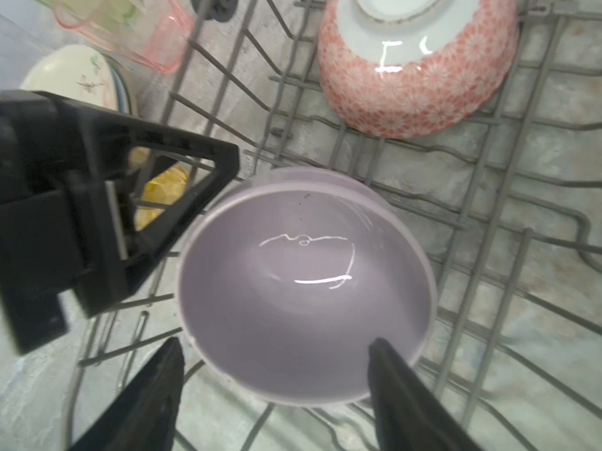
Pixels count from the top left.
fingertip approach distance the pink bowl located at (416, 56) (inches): 4
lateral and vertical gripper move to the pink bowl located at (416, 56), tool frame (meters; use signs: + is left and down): [-0.07, -0.07]
